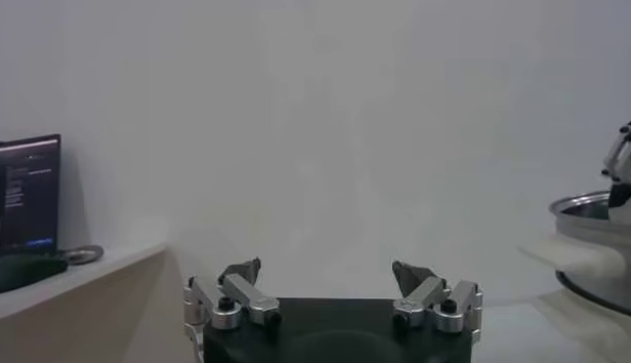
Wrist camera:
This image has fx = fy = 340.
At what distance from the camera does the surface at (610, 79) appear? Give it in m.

0.607 metres

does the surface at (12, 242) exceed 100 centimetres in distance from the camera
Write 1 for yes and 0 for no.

0

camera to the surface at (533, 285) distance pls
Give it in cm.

62.9 centimetres

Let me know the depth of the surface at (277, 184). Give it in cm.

67.2 centimetres

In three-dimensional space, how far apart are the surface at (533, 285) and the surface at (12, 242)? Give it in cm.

103.0 centimetres

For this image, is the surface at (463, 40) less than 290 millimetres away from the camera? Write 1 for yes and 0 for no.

0

